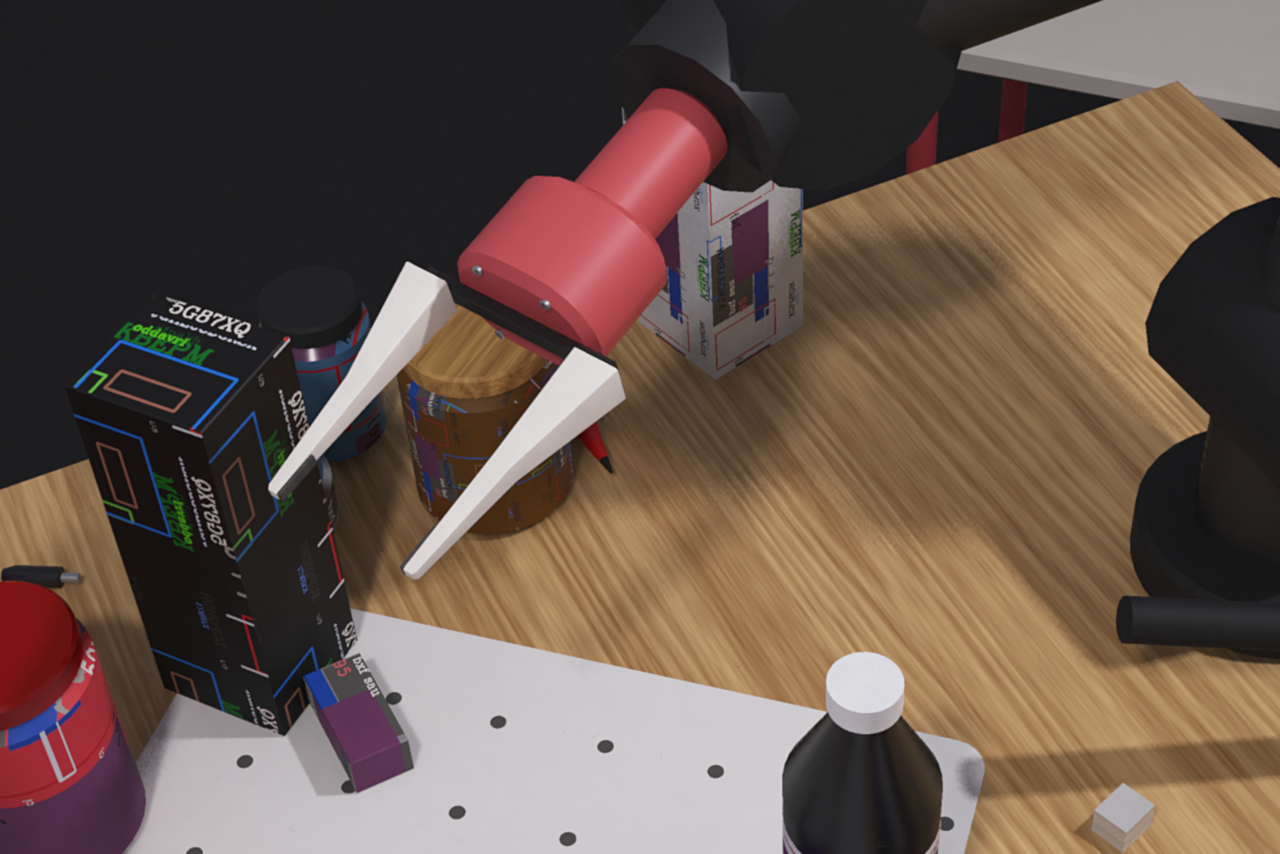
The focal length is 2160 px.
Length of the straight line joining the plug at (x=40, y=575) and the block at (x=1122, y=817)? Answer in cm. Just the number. 58.2
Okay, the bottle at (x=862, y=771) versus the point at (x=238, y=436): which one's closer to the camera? bottle at (x=862, y=771)
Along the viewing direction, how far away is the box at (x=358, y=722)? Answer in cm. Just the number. 107.0
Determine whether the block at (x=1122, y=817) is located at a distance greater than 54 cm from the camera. yes
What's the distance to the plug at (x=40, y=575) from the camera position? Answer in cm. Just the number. 117.1
